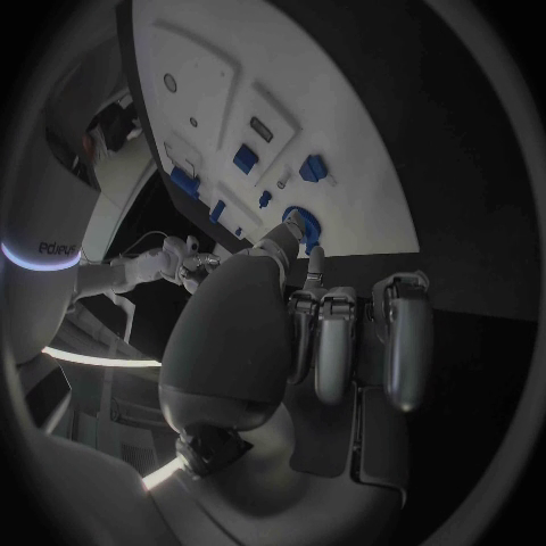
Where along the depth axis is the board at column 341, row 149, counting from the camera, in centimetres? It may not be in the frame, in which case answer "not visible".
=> 10.7
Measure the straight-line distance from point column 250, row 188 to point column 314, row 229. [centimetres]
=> 11.0
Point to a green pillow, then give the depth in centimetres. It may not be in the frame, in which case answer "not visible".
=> not visible
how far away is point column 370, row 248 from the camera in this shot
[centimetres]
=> 18.4
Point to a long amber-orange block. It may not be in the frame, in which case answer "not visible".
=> not visible
